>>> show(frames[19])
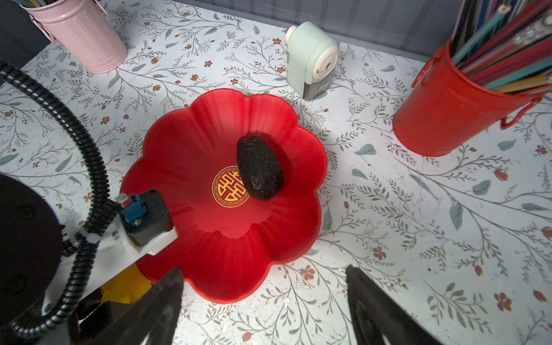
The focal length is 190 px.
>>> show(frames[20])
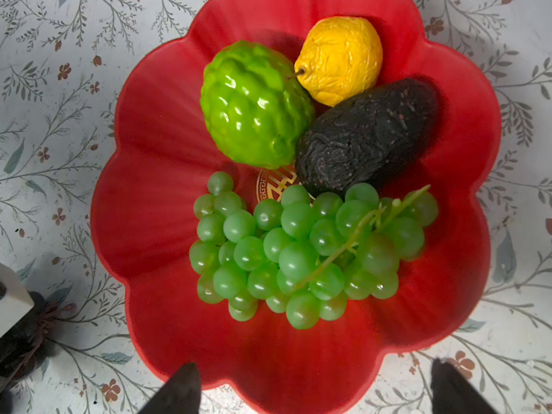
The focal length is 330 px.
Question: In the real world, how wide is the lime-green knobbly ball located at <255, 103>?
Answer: Looks like 6.0 centimetres.

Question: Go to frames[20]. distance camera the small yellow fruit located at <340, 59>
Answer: Somewhere near 18.9 centimetres.

